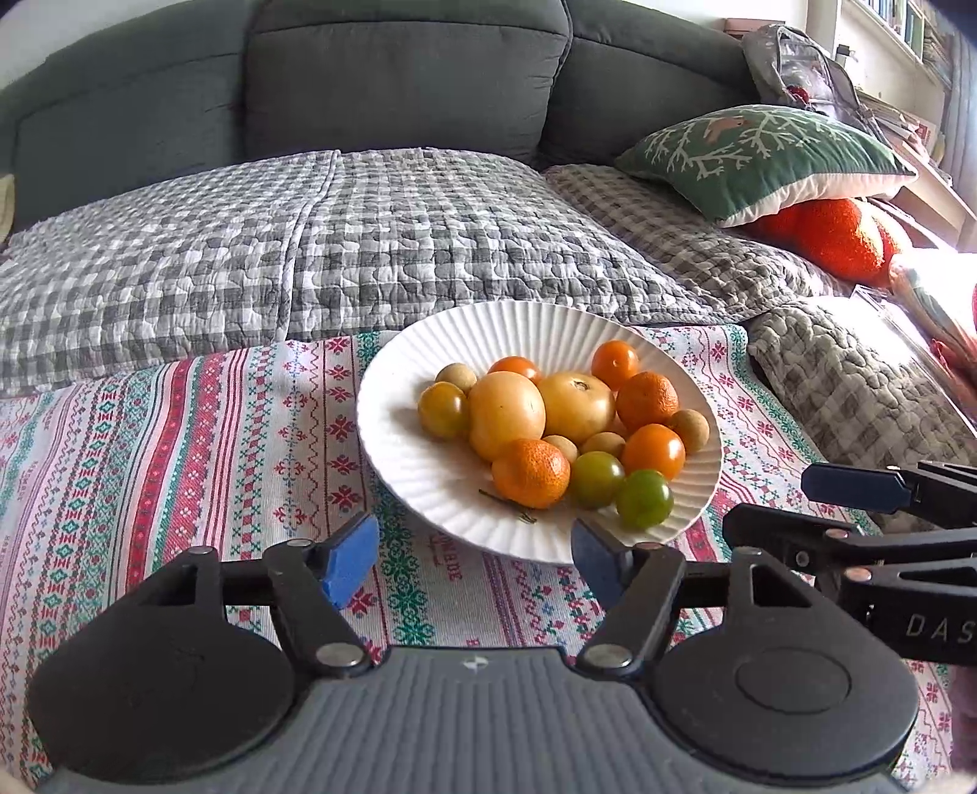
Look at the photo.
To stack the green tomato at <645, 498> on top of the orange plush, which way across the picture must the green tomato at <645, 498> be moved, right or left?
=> Right.
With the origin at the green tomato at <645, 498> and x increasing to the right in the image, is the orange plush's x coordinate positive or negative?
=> Positive.
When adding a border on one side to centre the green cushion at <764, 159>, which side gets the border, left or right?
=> Right.
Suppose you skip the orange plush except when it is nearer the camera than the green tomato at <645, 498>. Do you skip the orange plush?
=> Yes.
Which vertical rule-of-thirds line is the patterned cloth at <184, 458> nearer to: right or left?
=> Left.
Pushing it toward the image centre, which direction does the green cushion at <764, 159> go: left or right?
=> Left.
